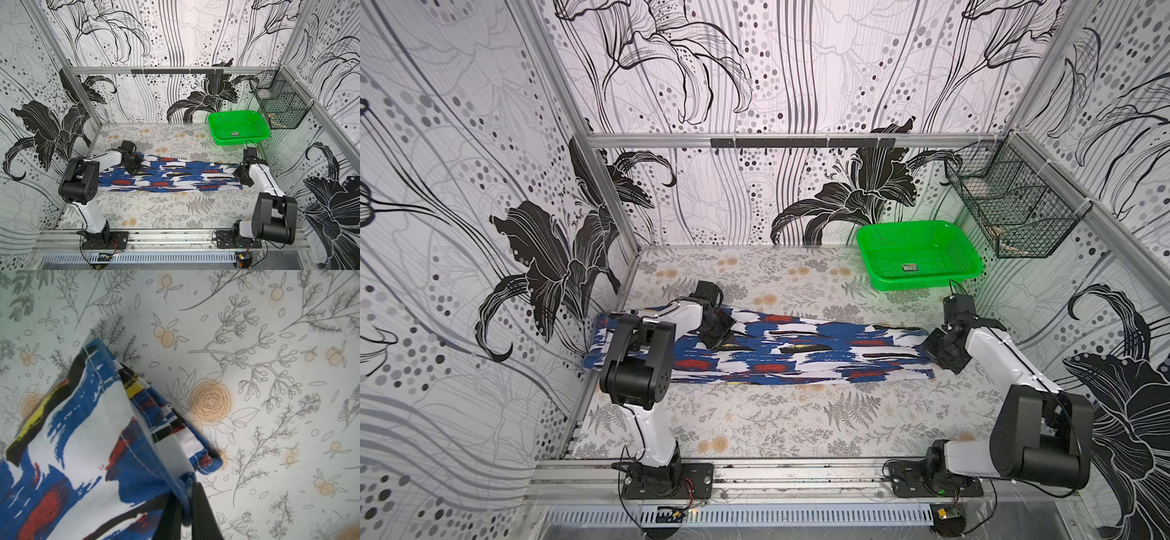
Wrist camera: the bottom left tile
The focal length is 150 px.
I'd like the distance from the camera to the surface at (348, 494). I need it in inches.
5.5in
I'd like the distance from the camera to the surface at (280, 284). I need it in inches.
4.6in
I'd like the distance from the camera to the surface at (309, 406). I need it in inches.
5.1in
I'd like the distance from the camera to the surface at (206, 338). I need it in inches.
5.2in
